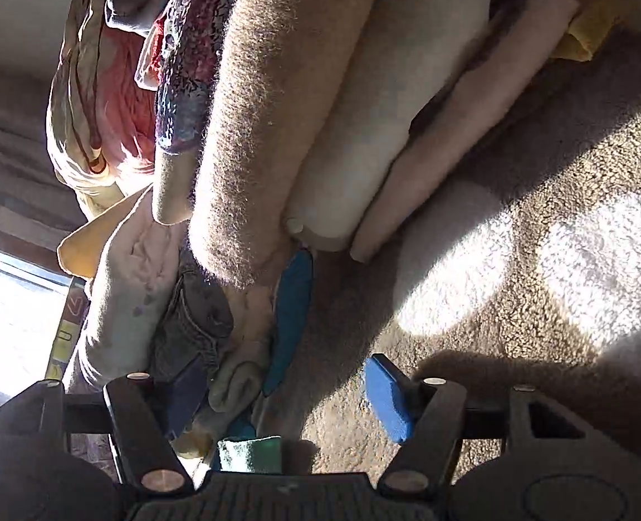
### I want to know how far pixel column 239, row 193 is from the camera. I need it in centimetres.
16.8

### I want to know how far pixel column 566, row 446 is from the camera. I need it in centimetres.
6.1

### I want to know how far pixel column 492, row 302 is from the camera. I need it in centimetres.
13.1

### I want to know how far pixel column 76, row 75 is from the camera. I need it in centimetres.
50.3

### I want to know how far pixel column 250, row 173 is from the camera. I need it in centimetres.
16.1

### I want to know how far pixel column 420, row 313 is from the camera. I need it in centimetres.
16.6

